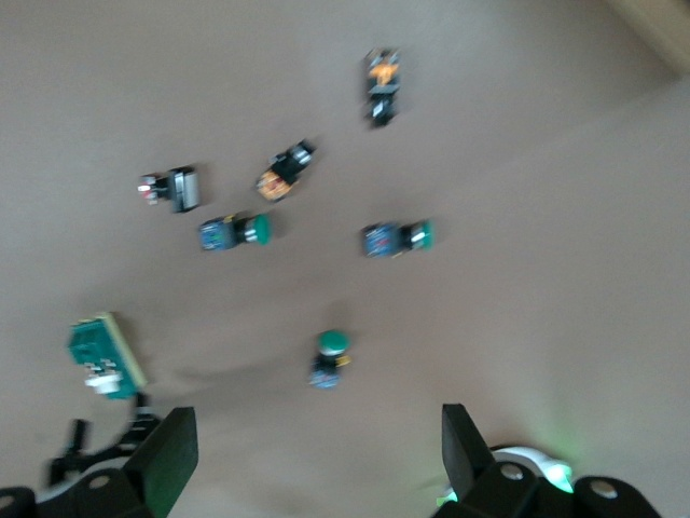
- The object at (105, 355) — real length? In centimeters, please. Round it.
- 12 cm.
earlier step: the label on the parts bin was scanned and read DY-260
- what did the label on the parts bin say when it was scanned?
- the label on the parts bin read DY-260.
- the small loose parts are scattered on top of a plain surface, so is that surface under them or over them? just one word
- under
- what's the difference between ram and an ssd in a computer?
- ram holds data temporarily while the computer is running, while an ssd keeps it stored even when the power is off.
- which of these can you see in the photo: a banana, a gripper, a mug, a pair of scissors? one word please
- gripper
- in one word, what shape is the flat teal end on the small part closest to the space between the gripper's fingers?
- round
